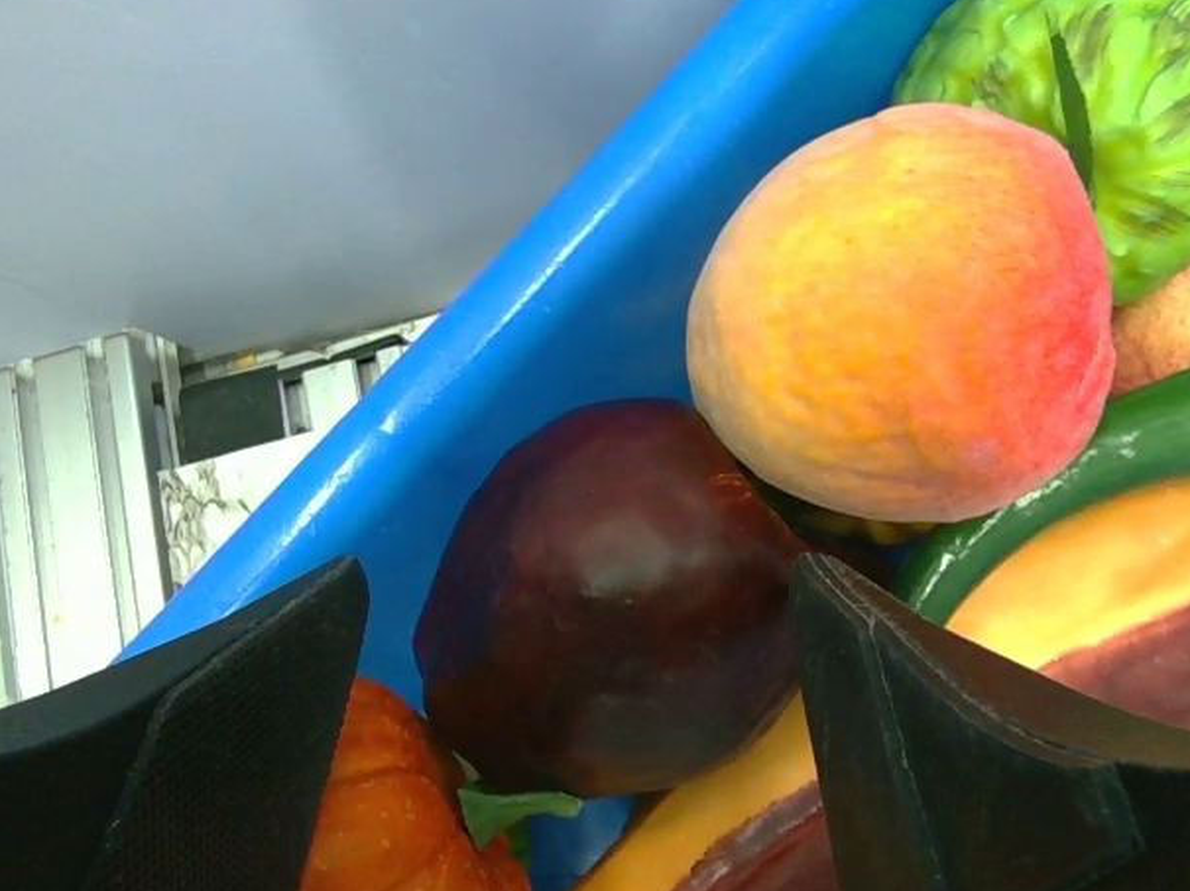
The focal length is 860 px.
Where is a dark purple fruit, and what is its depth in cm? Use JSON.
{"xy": [600, 640], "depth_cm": 13.9}
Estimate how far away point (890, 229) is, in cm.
12.0
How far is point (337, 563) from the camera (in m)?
0.139
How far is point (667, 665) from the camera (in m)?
0.140
